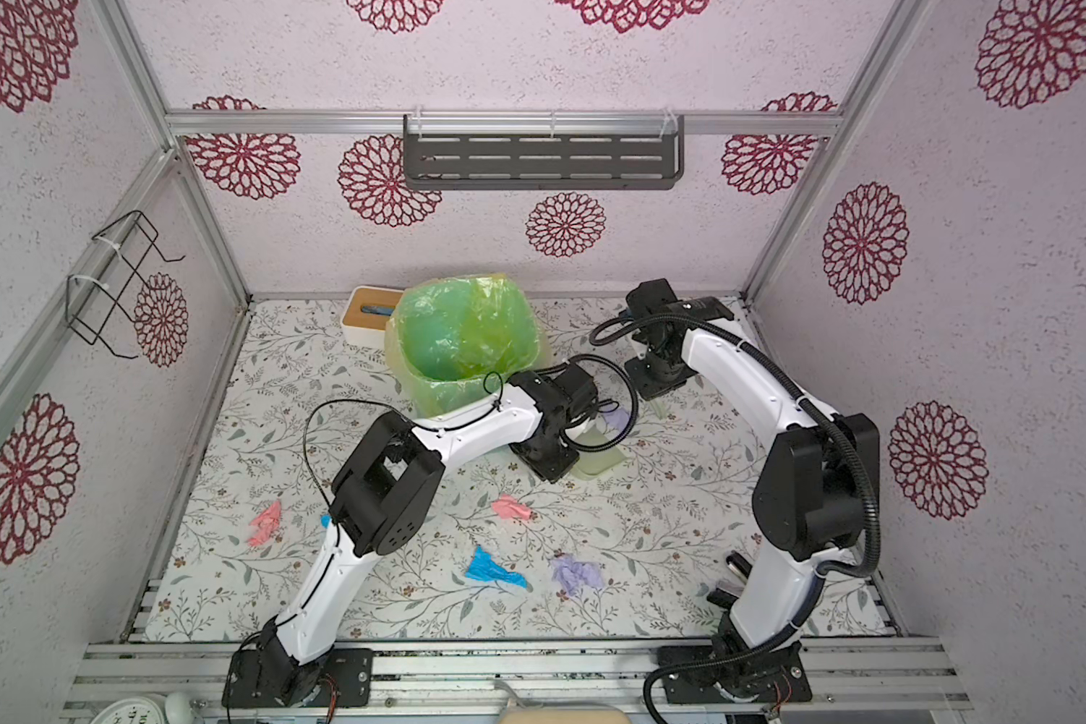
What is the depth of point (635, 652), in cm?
79.6
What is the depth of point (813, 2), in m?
0.819
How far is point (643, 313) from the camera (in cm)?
76.3
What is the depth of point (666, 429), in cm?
102.4
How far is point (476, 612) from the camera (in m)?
0.817
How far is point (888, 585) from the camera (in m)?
0.887
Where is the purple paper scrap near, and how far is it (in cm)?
(573, 573), 83.7 cm
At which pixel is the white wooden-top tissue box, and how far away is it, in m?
(366, 312), 1.140 m
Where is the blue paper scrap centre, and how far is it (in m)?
(481, 565), 0.861 m
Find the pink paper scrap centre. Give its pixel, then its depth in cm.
(506, 506), 90.6 cm
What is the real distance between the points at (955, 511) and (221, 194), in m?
1.334
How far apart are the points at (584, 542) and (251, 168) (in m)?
0.906
